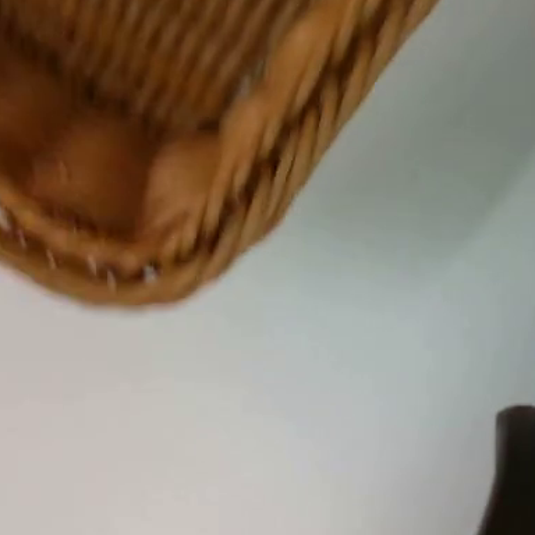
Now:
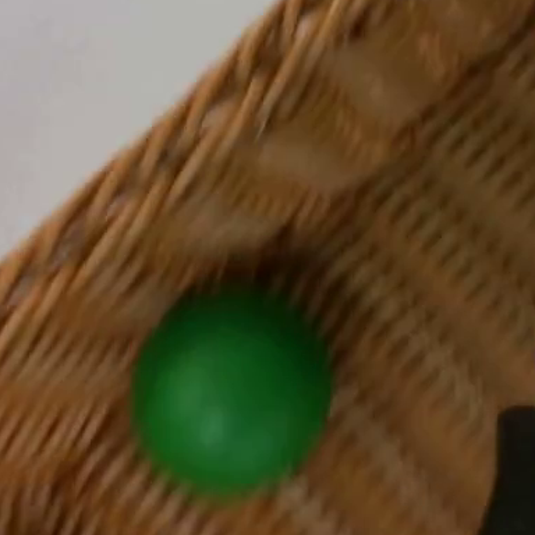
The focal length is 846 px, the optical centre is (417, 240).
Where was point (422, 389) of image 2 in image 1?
out of view
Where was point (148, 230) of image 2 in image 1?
out of view
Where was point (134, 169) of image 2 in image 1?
out of view
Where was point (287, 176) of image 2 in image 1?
out of view
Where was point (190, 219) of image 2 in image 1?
out of view
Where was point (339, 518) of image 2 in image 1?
out of view
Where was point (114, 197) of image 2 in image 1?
out of view
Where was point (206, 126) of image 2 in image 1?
out of view
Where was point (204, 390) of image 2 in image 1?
out of view
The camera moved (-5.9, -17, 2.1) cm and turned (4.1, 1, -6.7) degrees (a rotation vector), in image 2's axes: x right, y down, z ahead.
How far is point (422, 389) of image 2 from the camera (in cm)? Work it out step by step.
Match in image 1: out of view, so can't triangulate
Estimated depth ~ 20.3 cm
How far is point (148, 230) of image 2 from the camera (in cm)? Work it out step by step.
Match in image 1: out of view, so can't triangulate
Estimated depth ~ 15.7 cm
